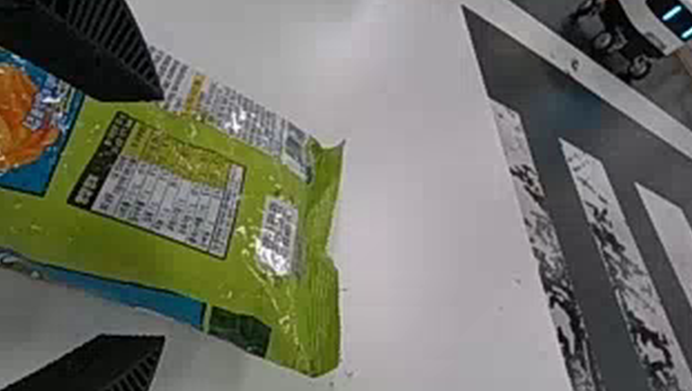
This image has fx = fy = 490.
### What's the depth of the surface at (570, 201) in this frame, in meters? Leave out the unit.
2.381

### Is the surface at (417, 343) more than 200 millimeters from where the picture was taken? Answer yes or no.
yes

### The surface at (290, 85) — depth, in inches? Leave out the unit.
15.3

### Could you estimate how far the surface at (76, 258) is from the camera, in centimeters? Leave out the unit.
18.6

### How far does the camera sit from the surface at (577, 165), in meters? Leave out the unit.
2.666

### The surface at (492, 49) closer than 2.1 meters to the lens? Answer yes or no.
no

